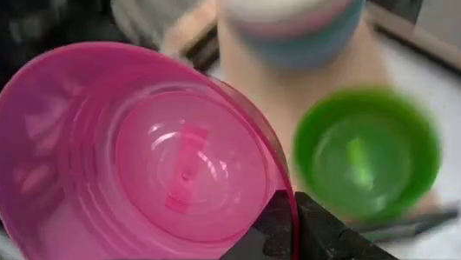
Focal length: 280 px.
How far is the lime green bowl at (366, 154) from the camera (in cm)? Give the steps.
Actual span ≈ 12.4 cm
Opposite edges: (317, 103), (415, 202)
Span in the image = √((415 - 317)² + (202 - 103)²) = 139 px
Depth = focal length × actual span / span in the image = 280 × 12.4 / 139 = 25.0 cm
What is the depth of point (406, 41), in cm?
49.2
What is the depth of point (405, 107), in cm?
24.5
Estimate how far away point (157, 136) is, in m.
0.140
